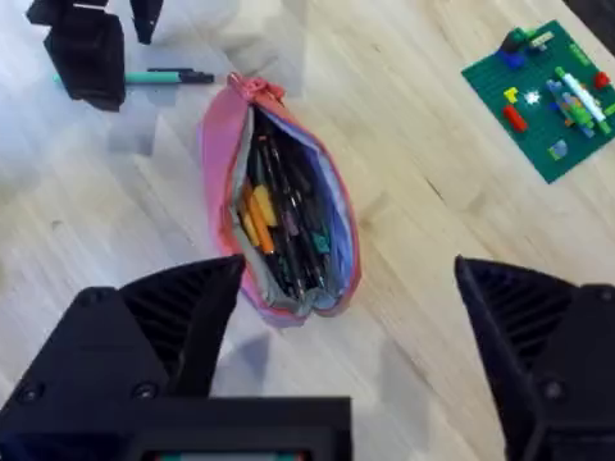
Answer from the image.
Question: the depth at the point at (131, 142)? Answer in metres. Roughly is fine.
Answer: 0.46 m

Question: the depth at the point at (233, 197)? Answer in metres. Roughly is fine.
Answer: 0.37 m

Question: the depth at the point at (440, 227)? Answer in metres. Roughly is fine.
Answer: 0.46 m

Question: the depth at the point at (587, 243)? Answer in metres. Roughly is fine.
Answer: 0.48 m

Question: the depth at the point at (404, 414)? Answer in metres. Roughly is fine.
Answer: 0.41 m

